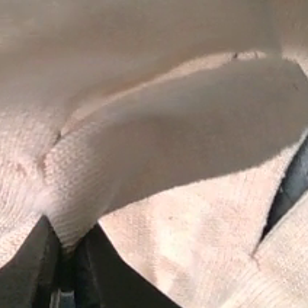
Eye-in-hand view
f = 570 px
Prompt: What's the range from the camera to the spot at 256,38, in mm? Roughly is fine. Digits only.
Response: 163

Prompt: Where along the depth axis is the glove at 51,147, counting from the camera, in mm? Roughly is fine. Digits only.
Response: 124

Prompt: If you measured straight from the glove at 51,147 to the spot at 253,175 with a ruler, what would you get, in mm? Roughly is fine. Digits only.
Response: 92

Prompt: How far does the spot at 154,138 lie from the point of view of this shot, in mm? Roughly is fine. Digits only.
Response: 125

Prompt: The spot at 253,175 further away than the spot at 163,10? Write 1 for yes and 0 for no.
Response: 1

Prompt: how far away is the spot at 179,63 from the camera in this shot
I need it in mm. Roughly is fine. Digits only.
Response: 147

